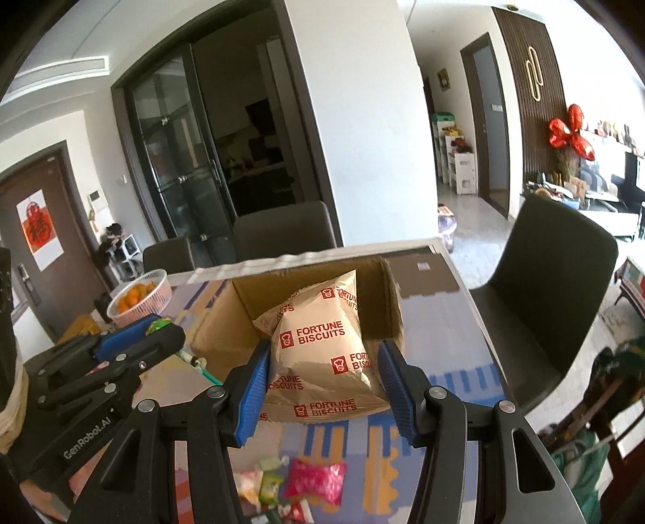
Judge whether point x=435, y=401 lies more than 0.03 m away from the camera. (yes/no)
yes

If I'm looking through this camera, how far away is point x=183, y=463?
The depth of point x=183, y=463 is 0.25 m.

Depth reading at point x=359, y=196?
The depth of point x=359, y=196 is 1.34 m.

